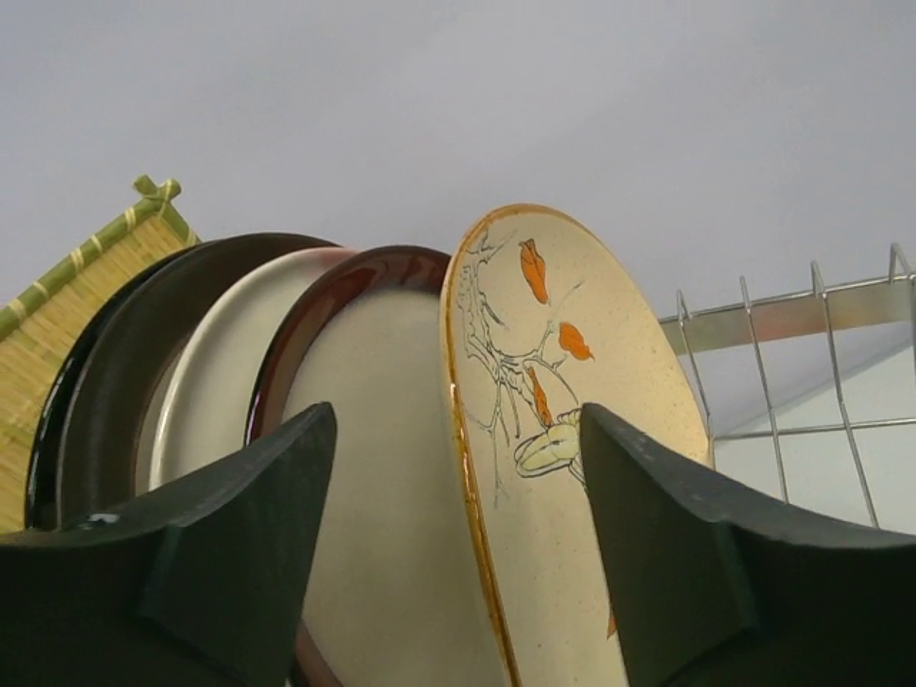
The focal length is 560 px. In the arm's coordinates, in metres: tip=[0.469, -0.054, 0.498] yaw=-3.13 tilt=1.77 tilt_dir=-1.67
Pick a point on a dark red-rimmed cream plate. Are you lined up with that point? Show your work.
Dark red-rimmed cream plate: pixel (395, 608)
Spot straight below the gripper: (484, 456)
Offset right in the picture ≈ -0.049 m
Offset up in the picture ≈ -0.016 m
Picture right, in the arm's axes = (cos(yaw), sin(yaw)) = (cos(-3.13), sin(-3.13)) = (-1.000, -0.012)
Picture up, in the arm's axes = (-sin(yaw), cos(yaw)) = (0.012, -1.000)
Move = offset right * picture right + offset up * picture up = -0.049 * (-1.000, -0.012) + (-0.016) * (0.012, -1.000) = (0.049, 0.017) m
Target = tip + move = (0.469, -0.054) + (0.049, 0.017) = (0.518, -0.037) m
Distance to move = sqrt(0.049^2 + 0.017^2) = 0.052 m
Lined up (within 0.02 m)? 0.052 >= 0.02, so no
